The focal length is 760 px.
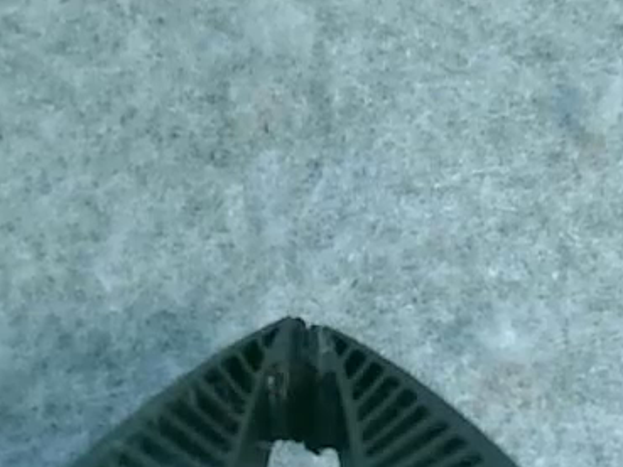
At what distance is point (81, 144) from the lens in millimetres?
167

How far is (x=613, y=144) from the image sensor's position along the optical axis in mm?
170

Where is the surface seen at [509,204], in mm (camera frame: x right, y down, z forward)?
(44, -6, 165)

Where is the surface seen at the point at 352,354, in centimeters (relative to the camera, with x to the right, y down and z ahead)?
(0.6, 1.9, 11.7)

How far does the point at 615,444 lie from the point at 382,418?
0.072 metres

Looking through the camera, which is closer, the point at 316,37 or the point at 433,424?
the point at 433,424

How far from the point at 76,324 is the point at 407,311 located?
67 mm

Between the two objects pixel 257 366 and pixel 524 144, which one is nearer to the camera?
pixel 257 366

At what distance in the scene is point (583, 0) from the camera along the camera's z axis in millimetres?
181

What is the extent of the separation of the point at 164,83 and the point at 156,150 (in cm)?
1.6

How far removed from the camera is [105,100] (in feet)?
0.558

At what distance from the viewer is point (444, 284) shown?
0.525 ft

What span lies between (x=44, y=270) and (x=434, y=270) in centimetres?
8.0

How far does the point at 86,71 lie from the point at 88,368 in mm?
66

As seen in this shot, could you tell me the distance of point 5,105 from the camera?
16.9cm

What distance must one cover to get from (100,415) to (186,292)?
0.093ft

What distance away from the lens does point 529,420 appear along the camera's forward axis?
153mm

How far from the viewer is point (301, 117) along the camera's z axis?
170 mm

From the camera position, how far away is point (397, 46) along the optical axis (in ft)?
0.576

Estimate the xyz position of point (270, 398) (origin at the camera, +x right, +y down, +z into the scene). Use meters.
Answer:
(-0.006, 0.024, 0.112)
